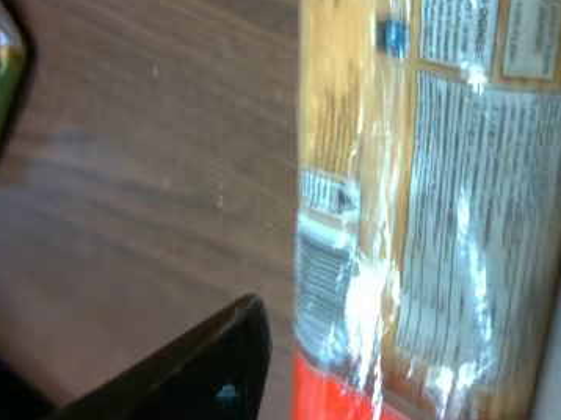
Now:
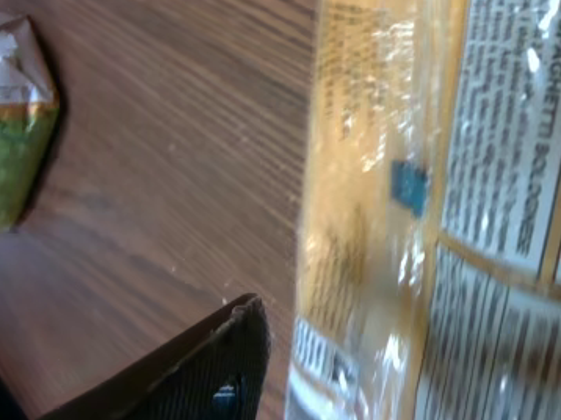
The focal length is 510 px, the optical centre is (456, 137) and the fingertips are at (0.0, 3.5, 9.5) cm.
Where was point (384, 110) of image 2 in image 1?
out of view
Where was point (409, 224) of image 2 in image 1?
[394, 66]
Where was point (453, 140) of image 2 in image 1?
out of view
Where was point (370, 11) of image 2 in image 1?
out of view
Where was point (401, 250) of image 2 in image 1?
[389, 89]
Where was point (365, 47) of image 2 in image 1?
out of view
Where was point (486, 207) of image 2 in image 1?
[451, 32]
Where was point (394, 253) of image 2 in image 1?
[383, 93]
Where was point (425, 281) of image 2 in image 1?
[409, 105]
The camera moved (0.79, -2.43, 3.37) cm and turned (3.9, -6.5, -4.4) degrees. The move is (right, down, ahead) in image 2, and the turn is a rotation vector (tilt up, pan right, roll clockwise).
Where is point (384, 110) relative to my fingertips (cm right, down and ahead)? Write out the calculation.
Same point in image 1: out of view, so can't triangulate
Depth by eye ~ 8.9 cm
Right of the camera = (x - centre x) * depth / focal length = (384 - 456) * 8.9 / 510 = -1.3 cm
Down from the camera = (y - centre y) * depth / focal length = (110 - 137) * 8.9 / 510 = -0.5 cm
Offset = (right, down, depth) - fingertips = (-1.3, -0.5, 8.9) - (0.0, 3.5, 9.5) = (-1.3, -4.0, -0.6) cm
If I closed now, would that point be between the fingertips? no
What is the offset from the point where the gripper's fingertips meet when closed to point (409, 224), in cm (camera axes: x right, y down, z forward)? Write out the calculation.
Same point in image 1: (394, 66)
Lens distortion: small
With the camera's turn undone = (394, 66) rotated by (-3.9, 6.5, 4.4) degrees = (457, 99)
Disparity in y = 99 - 224 = -125 px
Pixels from centre = 99 - 137 = -38 px
Depth = (focal length * move down - pixels from centre * move ahead) / disparity = (510 * (-2.43) - (-38) * 3.37) / (-125) = (-1239.3 - (-128.06)) / (-125) = -1111.24 / (-125) = 8.9 cm
Right of the camera = (x - centre x) * depth / focal length = (409 - 456) * 8.9 / 510 = -0.8 cm
Down from the camera = (y - centre y) * depth / focal length = (224 - 137) * 8.9 / 510 = 1.5 cm
Offset = (right, down, depth) - fingertips = (-0.8, 1.5, 8.9) - (0.0, 3.5, 9.5) = (-0.8, -2.0, -0.6) cm
If I closed now, would that point be between the fingertips? no
